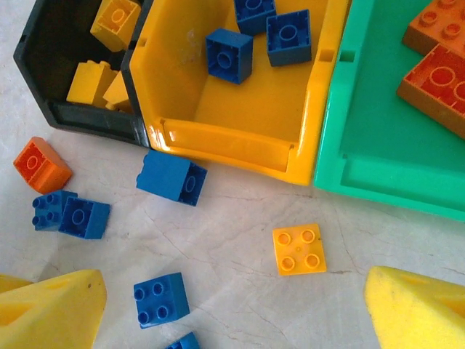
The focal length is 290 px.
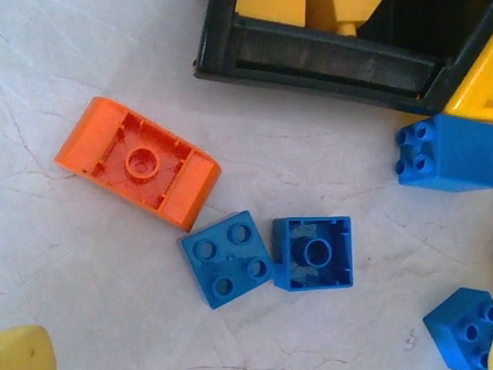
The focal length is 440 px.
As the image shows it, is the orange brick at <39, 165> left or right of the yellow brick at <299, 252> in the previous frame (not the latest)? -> left
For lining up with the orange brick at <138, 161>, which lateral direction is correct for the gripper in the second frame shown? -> left
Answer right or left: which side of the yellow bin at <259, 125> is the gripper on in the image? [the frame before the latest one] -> left
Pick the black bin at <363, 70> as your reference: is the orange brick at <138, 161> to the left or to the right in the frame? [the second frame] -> left
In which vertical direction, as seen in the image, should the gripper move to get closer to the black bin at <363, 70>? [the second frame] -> up
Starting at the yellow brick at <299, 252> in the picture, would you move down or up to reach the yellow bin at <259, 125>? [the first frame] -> up
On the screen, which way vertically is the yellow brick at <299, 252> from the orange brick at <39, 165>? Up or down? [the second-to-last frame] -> down
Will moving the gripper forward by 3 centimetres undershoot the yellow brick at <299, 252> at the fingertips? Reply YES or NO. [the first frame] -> YES
